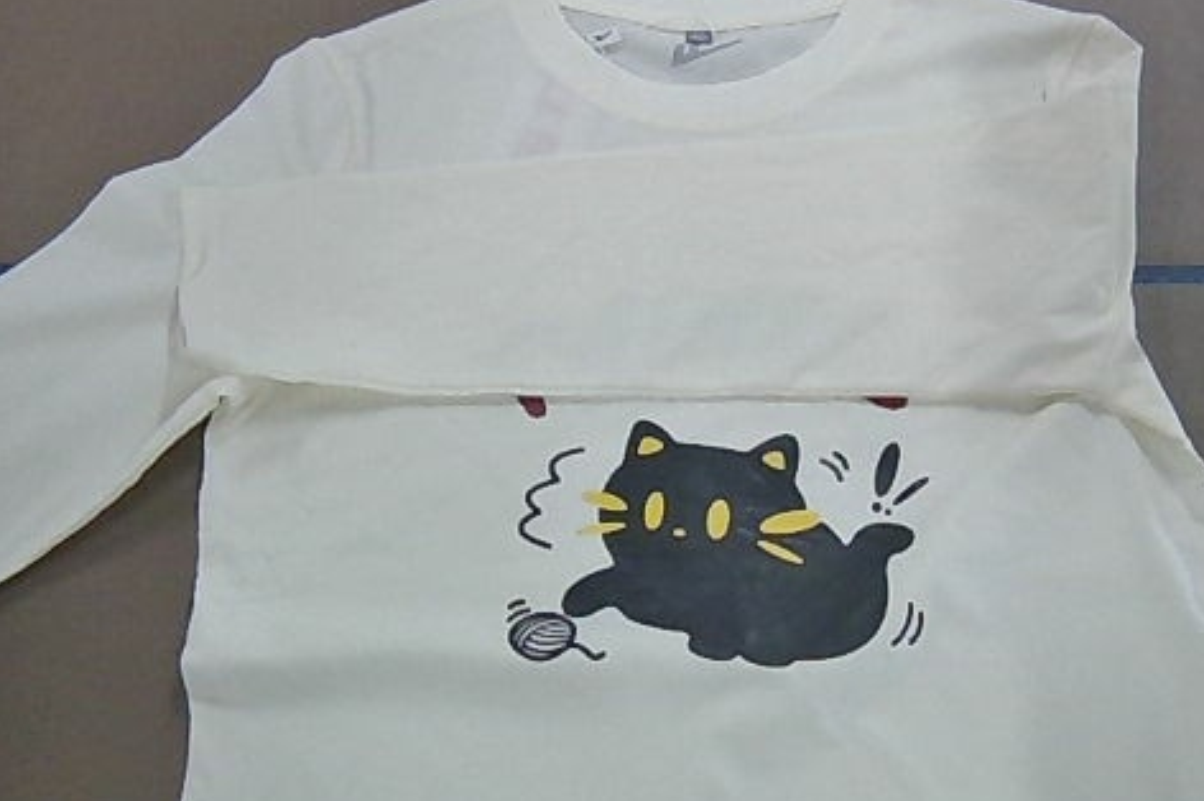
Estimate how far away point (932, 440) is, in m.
0.865
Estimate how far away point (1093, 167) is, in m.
0.893
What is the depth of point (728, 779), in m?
0.801
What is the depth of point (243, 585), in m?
0.833
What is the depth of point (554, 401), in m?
0.868
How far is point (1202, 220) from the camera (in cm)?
91.1
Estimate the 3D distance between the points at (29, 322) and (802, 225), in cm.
38.7
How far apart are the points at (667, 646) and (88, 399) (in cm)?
31.0
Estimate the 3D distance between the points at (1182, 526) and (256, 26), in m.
0.545
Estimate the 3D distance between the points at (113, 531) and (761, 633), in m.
0.313
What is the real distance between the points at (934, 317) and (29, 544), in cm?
44.7
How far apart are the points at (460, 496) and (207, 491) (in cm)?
12.0
